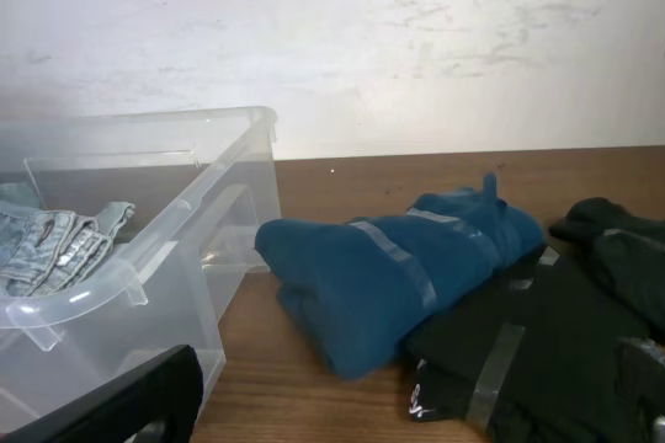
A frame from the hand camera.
[request] Are your fingers closer to the blue garment at pixel <376, 271> or the container at pixel <181, 164>?
[reply] My pick is the blue garment.
